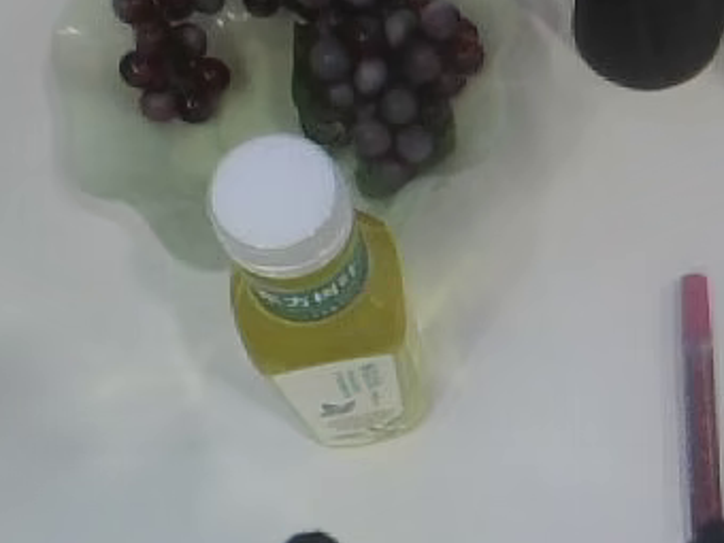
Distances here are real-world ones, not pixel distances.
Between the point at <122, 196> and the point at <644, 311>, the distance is 24.7 cm.
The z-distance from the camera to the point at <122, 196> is 49.4 cm.
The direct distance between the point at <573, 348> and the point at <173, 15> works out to 24.8 cm.
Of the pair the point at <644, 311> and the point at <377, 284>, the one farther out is the point at <644, 311>.
